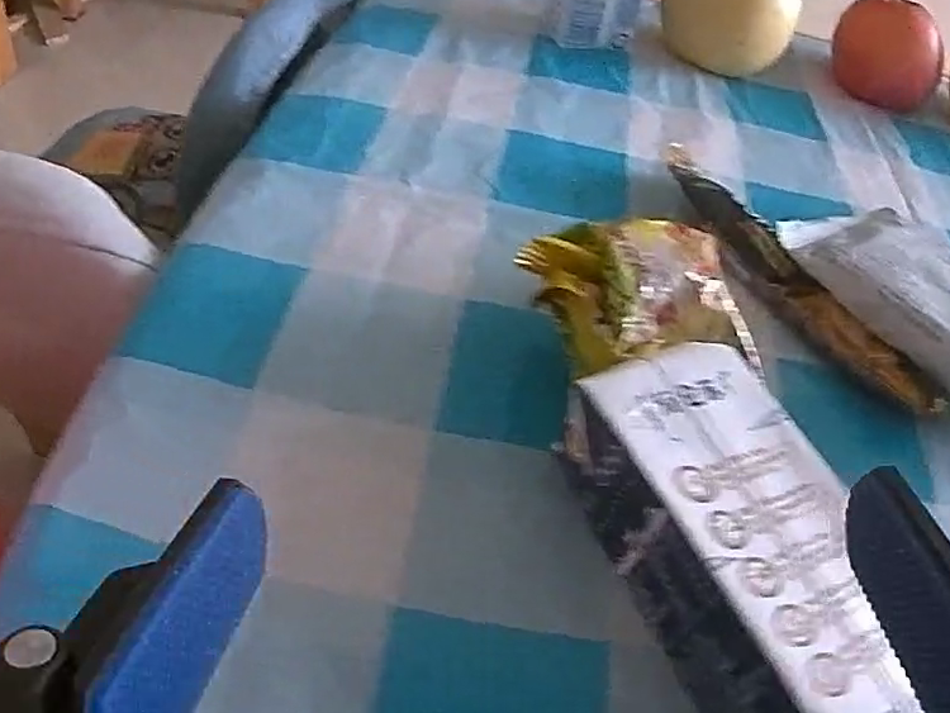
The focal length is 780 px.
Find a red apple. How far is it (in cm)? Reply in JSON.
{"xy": [884, 53], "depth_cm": 42.7}
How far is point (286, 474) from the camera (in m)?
0.201
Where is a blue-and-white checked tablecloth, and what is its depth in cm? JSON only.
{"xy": [438, 661], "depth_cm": 17.0}
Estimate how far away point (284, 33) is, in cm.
37.2
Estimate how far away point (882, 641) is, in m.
0.158
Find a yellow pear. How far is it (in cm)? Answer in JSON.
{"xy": [732, 9], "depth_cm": 40.4}
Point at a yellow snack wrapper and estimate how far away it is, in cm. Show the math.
Position in the image: (631, 281)
Endpoints: (539, 306), (726, 286)
Apparent span = √((726 − 539)² + (306 − 286)²) = 188 px
Real span ≈ 5.7 cm
Distance from the camera = focal length × real span / apparent span = 780 × 5.7 / 188 = 23.6 cm
